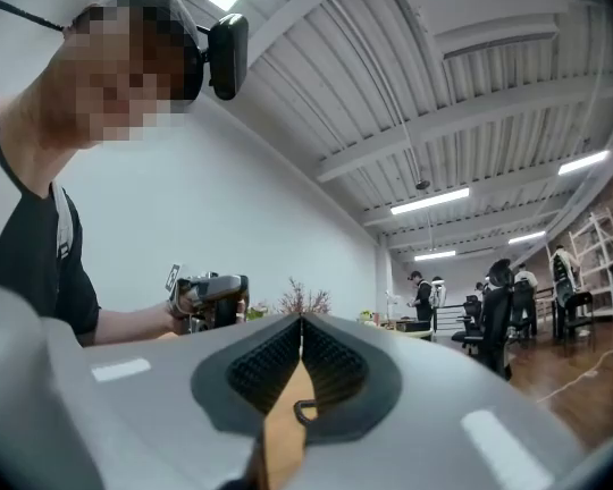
the camera and pixel 259,126 more than 3 ft apart?
yes
Which lies at the greater depth: pixel 280,141 or pixel 433,216?
pixel 433,216
How far is pixel 455,151 from me, looking through this camera?
6.1 ft
For the log: distance between pixel 448,168 and pixel 455,151?
1.2 ft
Quick one: pixel 448,168 nearer the lens than pixel 368,246?
yes
Range to pixel 238,238?
5.0 ft
what's the real distance pixel 238,238 to pixel 259,126
4.4 ft
